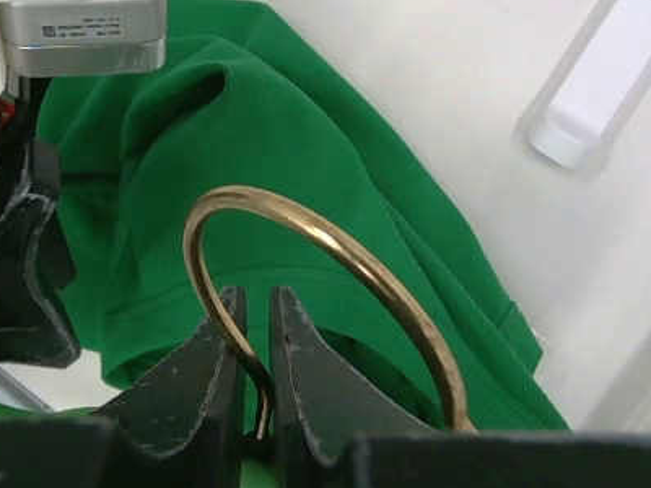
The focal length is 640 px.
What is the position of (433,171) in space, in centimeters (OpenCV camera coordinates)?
(5.5, -3.8, 33.2)

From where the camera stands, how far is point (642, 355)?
32.5 cm

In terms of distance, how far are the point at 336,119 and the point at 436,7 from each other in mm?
92

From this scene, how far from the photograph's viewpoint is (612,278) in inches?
12.92

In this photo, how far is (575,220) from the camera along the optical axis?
1.084ft

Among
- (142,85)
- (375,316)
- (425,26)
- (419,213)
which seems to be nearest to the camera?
(375,316)

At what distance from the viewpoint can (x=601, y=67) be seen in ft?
1.045

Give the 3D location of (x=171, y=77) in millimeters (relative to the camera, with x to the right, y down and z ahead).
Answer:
(-68, -73, 273)

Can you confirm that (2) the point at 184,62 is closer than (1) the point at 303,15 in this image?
Yes

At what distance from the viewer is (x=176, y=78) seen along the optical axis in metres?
0.272

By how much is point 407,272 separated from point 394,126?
0.091 meters

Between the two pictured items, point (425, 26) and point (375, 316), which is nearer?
point (375, 316)

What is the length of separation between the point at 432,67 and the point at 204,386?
0.929 feet

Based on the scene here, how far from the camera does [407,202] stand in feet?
1.026

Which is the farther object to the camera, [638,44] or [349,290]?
[638,44]

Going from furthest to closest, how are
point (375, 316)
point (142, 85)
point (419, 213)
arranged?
point (419, 213) → point (142, 85) → point (375, 316)

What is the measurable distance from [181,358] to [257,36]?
25.0cm

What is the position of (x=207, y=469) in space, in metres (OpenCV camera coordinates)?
(-0.008, 0.015, 0.043)

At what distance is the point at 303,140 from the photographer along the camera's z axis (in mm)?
280

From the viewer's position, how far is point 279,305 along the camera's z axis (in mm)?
129

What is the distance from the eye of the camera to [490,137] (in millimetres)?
334

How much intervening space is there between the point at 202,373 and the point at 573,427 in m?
0.276

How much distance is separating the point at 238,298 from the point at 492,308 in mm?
199
